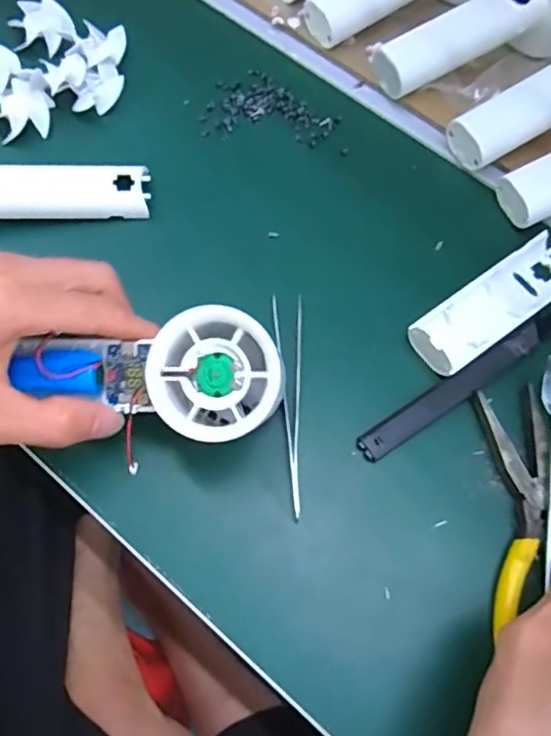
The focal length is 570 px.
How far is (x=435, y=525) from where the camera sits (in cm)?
28.5

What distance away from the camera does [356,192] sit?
0.359m

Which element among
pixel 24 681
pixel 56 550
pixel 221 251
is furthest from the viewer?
pixel 56 550

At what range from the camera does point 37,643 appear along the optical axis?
18.05 inches

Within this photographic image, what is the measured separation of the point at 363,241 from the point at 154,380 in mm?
164

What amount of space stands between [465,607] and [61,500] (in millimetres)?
372

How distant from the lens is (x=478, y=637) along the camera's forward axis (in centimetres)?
26.4

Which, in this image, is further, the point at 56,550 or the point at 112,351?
the point at 56,550

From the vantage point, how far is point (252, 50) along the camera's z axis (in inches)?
15.57

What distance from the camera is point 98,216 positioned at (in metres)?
0.338

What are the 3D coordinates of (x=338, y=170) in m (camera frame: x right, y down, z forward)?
(0.038, -0.122, 0.365)

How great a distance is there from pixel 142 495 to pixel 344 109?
274 mm

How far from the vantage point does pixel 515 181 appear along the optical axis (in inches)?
13.41

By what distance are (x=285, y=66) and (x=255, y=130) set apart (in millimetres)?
55

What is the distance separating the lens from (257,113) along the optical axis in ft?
1.240

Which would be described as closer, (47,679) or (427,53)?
(427,53)

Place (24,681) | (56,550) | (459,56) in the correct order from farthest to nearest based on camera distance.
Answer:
(56,550)
(24,681)
(459,56)

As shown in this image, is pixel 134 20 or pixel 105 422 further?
pixel 134 20

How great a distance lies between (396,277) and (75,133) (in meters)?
0.221

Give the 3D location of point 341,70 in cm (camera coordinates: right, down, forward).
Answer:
(4.2, -19.4, 39.1)

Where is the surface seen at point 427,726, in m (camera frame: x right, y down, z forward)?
(0.068, 0.161, 0.249)

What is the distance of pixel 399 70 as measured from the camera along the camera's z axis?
0.361 meters

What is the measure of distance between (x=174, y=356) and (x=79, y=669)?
1.162 feet
